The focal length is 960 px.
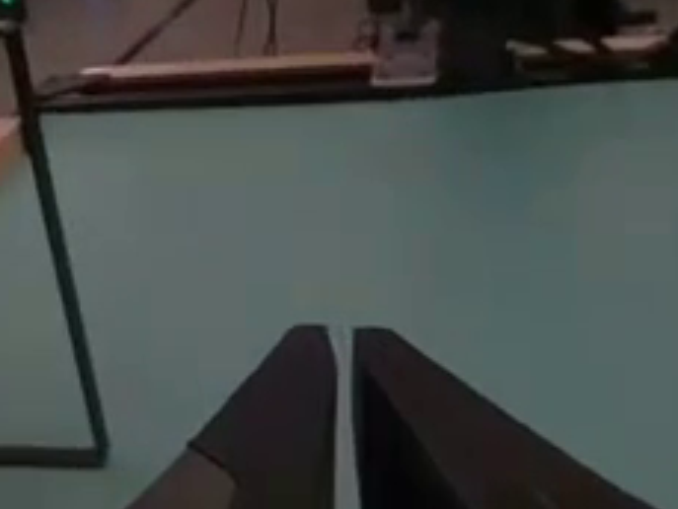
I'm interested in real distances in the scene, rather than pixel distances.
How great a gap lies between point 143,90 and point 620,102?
39.5cm

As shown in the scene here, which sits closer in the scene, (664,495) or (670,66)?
(664,495)

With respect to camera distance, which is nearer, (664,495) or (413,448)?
(413,448)

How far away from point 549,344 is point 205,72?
1.654 feet

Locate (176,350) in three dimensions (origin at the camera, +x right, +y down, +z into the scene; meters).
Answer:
(-0.078, 0.045, 0.452)

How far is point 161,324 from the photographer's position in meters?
0.476

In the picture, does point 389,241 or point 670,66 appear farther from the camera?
point 670,66

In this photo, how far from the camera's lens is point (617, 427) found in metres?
0.380

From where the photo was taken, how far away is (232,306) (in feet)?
1.597

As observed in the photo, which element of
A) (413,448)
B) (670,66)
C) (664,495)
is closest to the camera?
(413,448)

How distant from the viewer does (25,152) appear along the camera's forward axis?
12.53 inches

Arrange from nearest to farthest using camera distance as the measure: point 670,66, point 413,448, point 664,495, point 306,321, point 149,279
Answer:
point 413,448 < point 664,495 < point 306,321 < point 149,279 < point 670,66

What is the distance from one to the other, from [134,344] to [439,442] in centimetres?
39.9

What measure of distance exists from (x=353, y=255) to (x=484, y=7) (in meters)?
0.305

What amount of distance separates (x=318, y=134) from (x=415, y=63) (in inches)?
5.08

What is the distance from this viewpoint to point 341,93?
763 millimetres

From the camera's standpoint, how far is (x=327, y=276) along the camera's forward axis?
19.88 inches

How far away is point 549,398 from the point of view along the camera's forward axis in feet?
1.312

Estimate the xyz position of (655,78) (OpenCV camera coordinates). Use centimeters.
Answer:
(23.8, -13.4, 74.2)

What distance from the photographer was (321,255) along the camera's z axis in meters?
0.526

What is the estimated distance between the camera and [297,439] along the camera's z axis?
0.254 ft

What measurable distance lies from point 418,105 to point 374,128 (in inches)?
2.25

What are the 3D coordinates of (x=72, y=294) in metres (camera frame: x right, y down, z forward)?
(-0.099, 0.015, 0.350)
